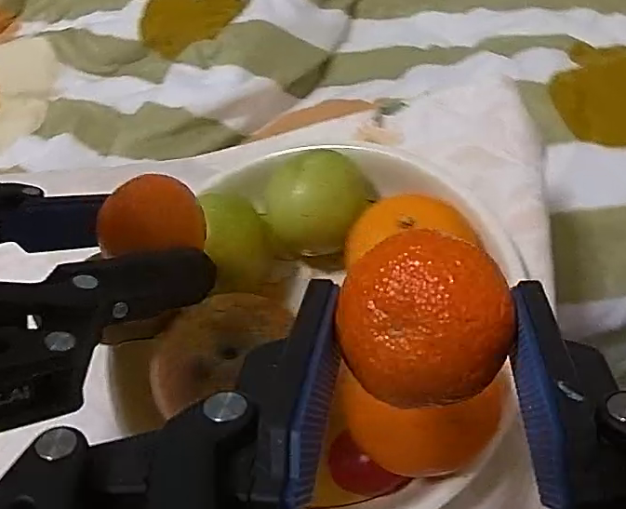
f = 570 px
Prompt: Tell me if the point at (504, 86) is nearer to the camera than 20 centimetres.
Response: No.

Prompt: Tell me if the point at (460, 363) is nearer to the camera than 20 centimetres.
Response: Yes.

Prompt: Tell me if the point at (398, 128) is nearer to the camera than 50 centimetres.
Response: Yes.

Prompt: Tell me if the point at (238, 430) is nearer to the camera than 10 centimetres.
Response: Yes.

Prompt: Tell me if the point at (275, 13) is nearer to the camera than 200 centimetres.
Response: Yes.

